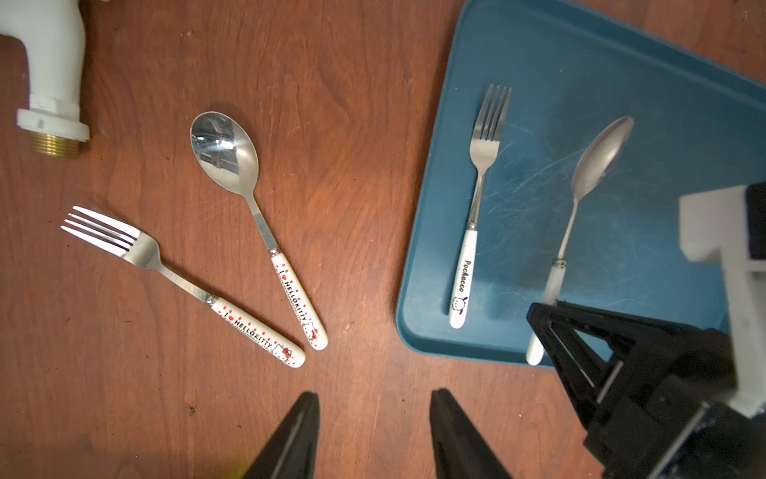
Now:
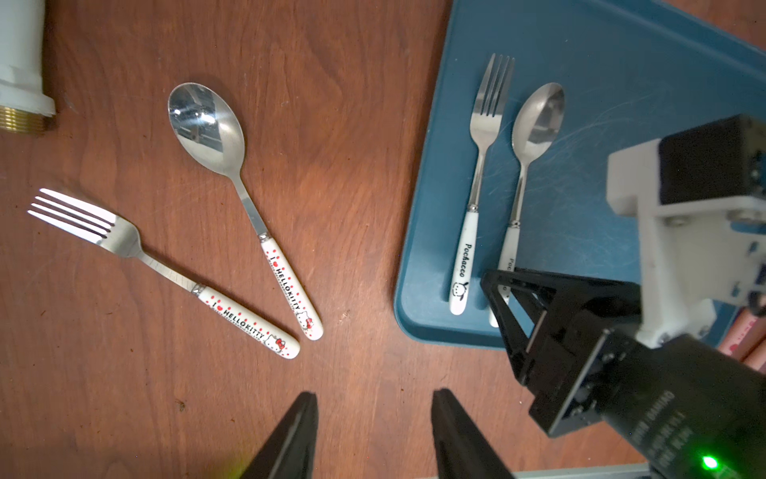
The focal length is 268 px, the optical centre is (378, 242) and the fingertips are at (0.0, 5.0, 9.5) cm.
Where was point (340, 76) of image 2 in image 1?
[347, 104]
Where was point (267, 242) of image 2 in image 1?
[276, 257]
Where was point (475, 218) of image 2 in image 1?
[474, 235]
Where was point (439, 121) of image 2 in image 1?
[439, 145]
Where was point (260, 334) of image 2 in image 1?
[268, 344]
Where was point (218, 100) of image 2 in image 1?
[236, 129]
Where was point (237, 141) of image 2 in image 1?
[252, 165]
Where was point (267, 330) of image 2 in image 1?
[275, 339]
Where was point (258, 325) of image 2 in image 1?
[266, 335]
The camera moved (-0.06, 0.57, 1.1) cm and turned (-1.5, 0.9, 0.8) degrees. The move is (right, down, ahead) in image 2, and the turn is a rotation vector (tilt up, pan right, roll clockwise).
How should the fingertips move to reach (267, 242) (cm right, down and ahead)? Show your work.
Same point in image 1: (276, 257)
Lens distortion: small
With the camera's turn undone = (276, 257) rotated by (1.5, -0.9, -0.8) degrees = (271, 251)
Disparity in y = 251 - 242 = 9 px, too small to triangulate
Estimated depth: about 18.6 cm
Right of the camera = (x - centre x) * depth / focal length = (267 - 378) * 18.6 / 268 = -7.7 cm
Down from the camera = (y - centre y) * depth / focal length = (242 - 242) * 18.6 / 268 = 0.0 cm
From the fingertips = (right, down, depth) - fingertips = (-7.7, 0.0, 18.6) - (0.0, 5.0, 9.5) = (-7.7, -5.0, 9.1) cm
Would the fingertips close on that exact spot? no
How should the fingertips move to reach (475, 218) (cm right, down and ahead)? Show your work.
Same point in image 1: (474, 235)
Lens distortion: small
With the camera's turn undone = (474, 235) rotated by (1.5, -0.9, -0.8) degrees = (469, 227)
Disparity in y = 227 - 218 = 9 px, too small to triangulate
Estimated depth: about 20.7 cm
Right of the camera = (x - centre x) * depth / focal length = (475 - 378) * 20.7 / 268 = 7.5 cm
Down from the camera = (y - centre y) * depth / focal length = (218 - 242) * 20.7 / 268 = -1.9 cm
From the fingertips = (right, down, depth) - fingertips = (7.5, -1.9, 20.7) - (0.0, 5.0, 9.5) = (7.5, -6.9, 11.2) cm
Would the fingertips close on that exact spot? no
